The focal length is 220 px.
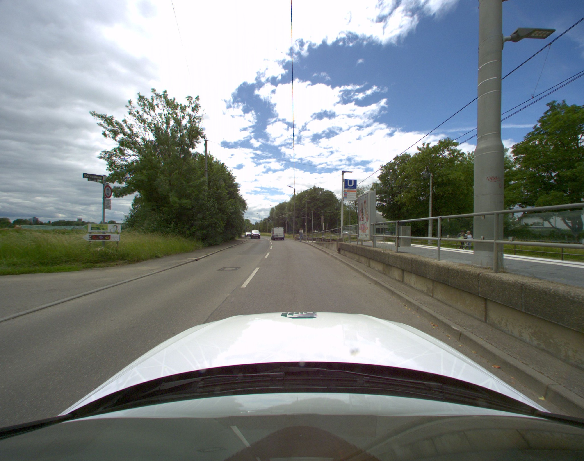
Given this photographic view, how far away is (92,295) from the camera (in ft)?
17.4

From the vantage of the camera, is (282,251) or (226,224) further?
(226,224)

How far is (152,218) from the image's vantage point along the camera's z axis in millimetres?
17021

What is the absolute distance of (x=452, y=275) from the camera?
3.70 meters

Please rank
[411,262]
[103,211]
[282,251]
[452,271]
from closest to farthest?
[452,271] → [411,262] → [103,211] → [282,251]

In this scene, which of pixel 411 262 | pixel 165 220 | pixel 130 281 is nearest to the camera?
pixel 411 262

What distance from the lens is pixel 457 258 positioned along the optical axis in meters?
4.75

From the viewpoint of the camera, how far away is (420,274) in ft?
15.1

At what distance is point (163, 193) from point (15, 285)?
11.7 m

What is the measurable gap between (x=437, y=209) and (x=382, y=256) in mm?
30918

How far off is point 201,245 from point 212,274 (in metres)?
10.5

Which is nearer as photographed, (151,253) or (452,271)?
(452,271)

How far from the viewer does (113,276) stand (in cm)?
725

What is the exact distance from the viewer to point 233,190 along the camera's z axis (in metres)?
25.6

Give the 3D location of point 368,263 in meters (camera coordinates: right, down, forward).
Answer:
(2.68, 1.25, 8.04)

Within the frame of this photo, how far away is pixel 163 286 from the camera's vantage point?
621 cm

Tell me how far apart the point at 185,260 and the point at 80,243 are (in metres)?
4.00

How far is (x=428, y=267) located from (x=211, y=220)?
56.2 ft

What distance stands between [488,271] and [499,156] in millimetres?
1868

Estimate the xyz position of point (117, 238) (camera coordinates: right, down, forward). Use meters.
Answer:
(-8.02, 0.43, 9.84)

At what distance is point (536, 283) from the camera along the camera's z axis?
8.22ft

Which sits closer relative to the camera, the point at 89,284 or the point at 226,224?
the point at 89,284

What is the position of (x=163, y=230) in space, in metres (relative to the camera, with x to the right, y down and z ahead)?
(-9.89, 0.06, 16.28)
